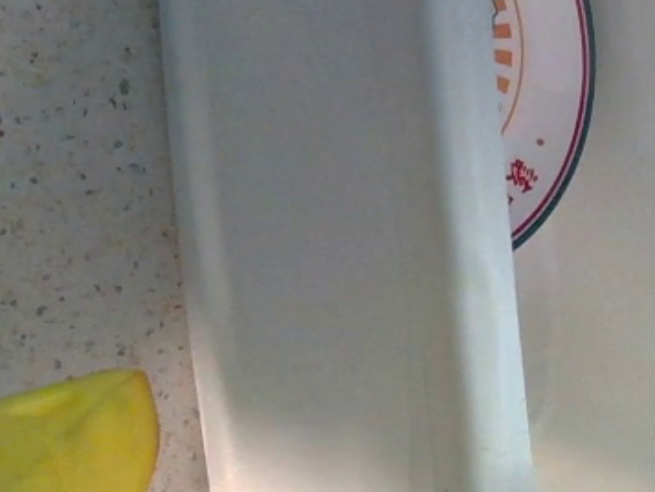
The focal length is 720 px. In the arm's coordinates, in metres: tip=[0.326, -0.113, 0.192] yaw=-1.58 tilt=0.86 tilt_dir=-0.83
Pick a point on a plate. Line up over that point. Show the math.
Plate: pixel (542, 43)
Spot straight below the gripper: (75, 288)
Error right in the picture ≈ 0.173 m
Error up in the picture ≈ 0.098 m
Picture right, in the arm's axes = (cos(yaw), sin(yaw)) = (cos(-1.58), sin(-1.58)) = (-0.009, -1.000)
Picture up, in the arm's axes = (-sin(yaw), cos(yaw)) = (1.000, -0.009)
Move = error right · picture right + error up · picture up = 0.173 · (-0.009, -1.000) + 0.098 · (1.000, -0.009) = (0.096, -0.174) m
Target = tip + move = (0.326, -0.113) + (0.096, -0.174) = (0.422, -0.287) m
Distance to move = √(0.096² + (-0.174)²) = 0.199 m
Lined up already (within 0.02 m)? 0.199 ≥ 0.02, so no
